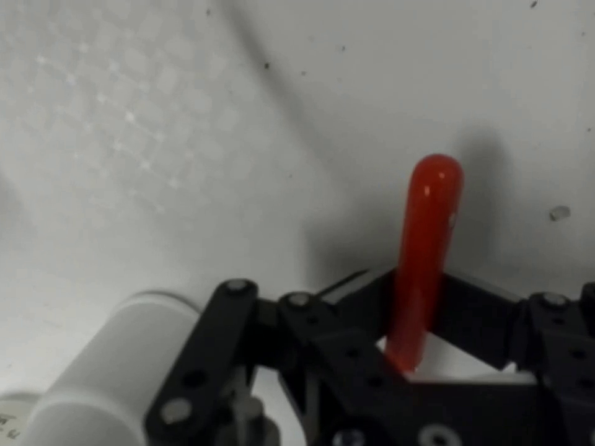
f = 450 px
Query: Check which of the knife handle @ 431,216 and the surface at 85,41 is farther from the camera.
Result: surface at 85,41
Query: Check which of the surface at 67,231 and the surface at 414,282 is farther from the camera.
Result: surface at 67,231
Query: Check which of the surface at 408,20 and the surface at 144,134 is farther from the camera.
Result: surface at 144,134
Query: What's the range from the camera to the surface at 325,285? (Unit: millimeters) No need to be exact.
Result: 168
